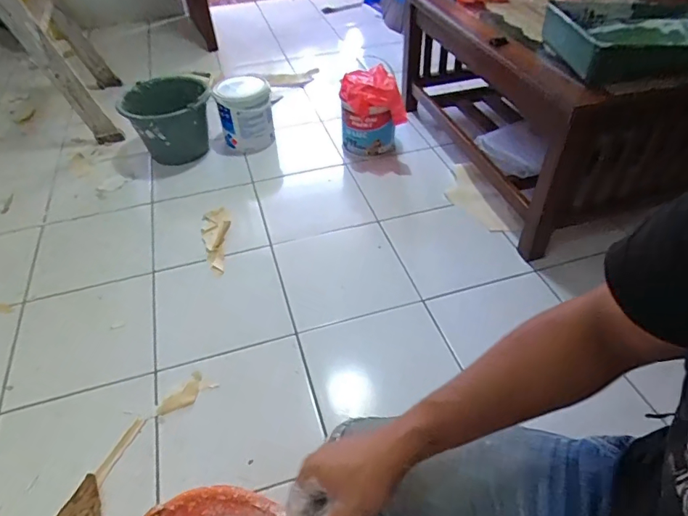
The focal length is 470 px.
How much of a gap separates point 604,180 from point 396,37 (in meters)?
1.250

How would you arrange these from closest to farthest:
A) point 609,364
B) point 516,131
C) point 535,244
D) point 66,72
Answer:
point 609,364 < point 535,244 < point 516,131 < point 66,72

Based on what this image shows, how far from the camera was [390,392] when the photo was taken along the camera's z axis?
3.269 ft

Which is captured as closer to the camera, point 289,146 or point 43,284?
point 43,284

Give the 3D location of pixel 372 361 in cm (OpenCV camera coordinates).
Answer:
(6.2, 22.4, 100.6)

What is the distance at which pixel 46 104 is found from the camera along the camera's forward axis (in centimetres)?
180.2

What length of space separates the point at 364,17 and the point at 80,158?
154.0 centimetres

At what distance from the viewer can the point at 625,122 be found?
986mm

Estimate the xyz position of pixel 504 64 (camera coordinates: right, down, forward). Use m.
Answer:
(0.344, -0.415, 1.000)

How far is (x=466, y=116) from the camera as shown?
1.458m

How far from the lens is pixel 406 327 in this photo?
1012 mm

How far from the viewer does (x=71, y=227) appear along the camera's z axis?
4.211 ft

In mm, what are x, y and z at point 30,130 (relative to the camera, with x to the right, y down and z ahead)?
(-1117, -456, 1664)

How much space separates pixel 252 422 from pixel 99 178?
3.211 ft

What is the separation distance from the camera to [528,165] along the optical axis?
1.152m

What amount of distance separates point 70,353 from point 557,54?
3.936 feet

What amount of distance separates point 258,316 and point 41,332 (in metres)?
0.474

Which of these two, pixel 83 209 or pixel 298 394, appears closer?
pixel 298 394

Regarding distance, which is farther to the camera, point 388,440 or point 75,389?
point 75,389

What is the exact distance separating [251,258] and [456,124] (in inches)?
30.10

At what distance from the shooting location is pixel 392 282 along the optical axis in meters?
1.170

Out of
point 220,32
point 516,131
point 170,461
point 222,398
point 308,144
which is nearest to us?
point 170,461

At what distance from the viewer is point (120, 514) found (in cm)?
78.0
